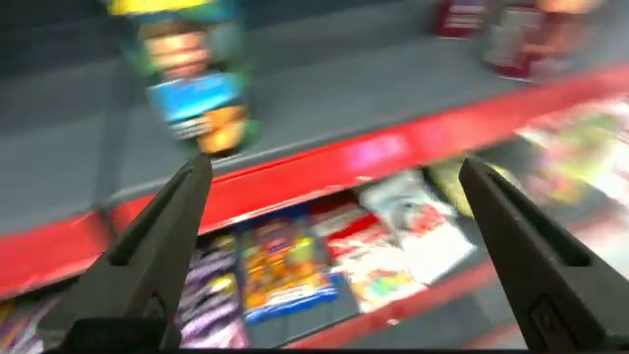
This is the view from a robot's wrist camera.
Depth of the point at 516,108 minus depth of the green-patterned tubes at 187,80 in millimeters?
=> 107 mm
How far is the point at 516,108 located from the point at 224,63 in millimeters?
=> 274 mm
Can you tell me whether the point at 224,63 or the point at 246,309 is closer to the camera?
=> the point at 224,63
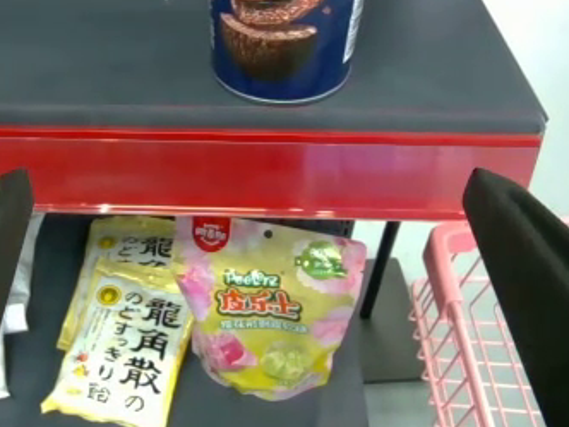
Depth of the point at 379,333 minus depth of the point at 191,199 in millimeters?
=> 944 mm
How far is the point at 191,199 located from the point at 89,288 in millimeters?
=> 430 mm
Can you tell me whether the point at 165,88 or the point at 172,343 is closer to the camera?
=> the point at 165,88
